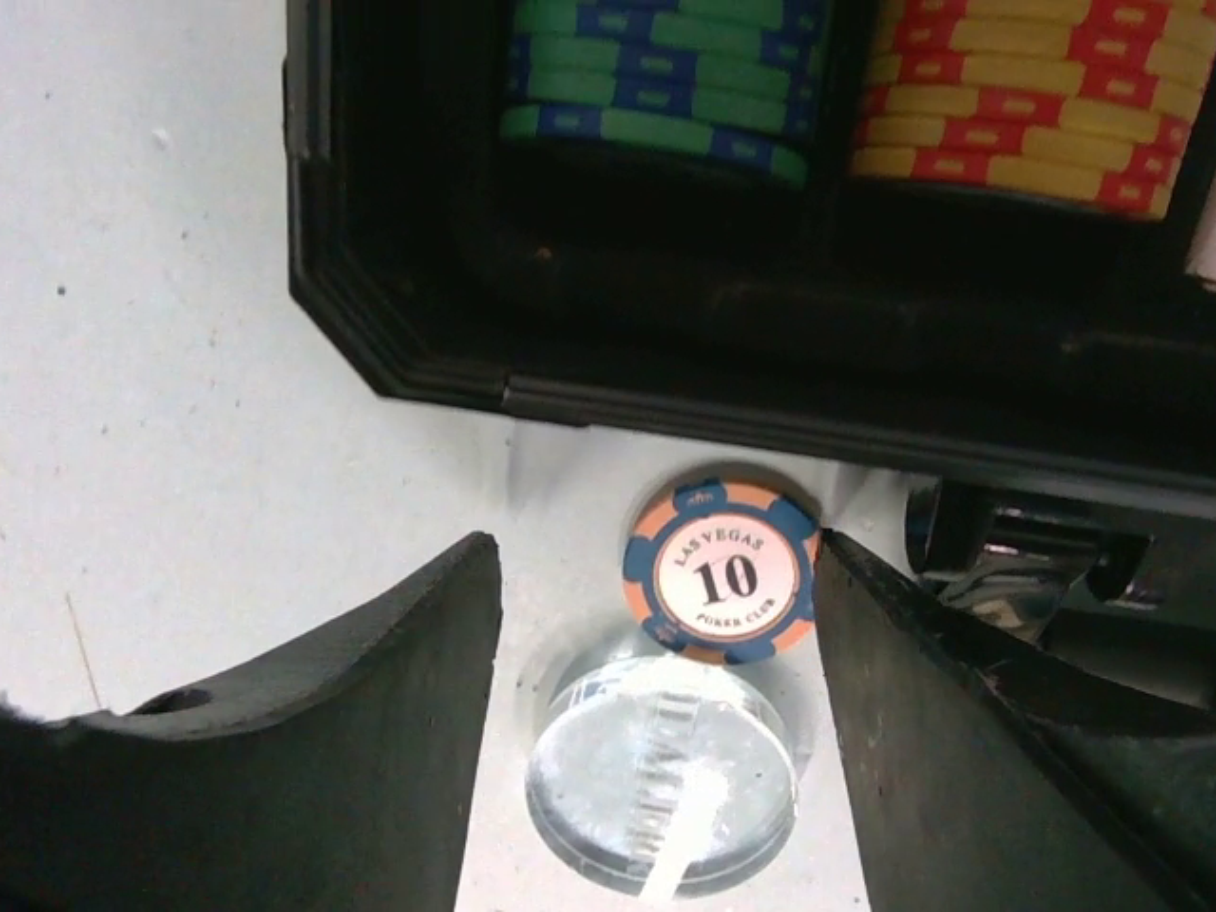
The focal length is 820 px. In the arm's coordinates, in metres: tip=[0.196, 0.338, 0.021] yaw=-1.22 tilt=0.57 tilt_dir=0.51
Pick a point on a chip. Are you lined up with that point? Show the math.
Chip: pixel (721, 550)
Spot straight below the gripper: (659, 538)
Offset right in the picture ≈ 0.012 m
Offset up in the picture ≈ -0.003 m
Picture right, in the arm's axes = (cos(yaw), sin(yaw)) = (cos(-1.22), sin(-1.22)) = (0.344, -0.939)
Picture up, in the arm's axes = (-sin(yaw), cos(yaw)) = (0.939, 0.344)
Move = offset right × picture right + offset up × picture up = 0.012 × (0.344, -0.939) + (-0.003) × (0.939, 0.344) = (0.001, -0.012) m
New position = tip + move = (0.196, 0.338) + (0.001, -0.012) = (0.197, 0.326) m
Distance to move = √(0.001² + (-0.012)²) = 0.012 m
Lined up (within 0.02 m)? 0.012 < 0.02, so yes
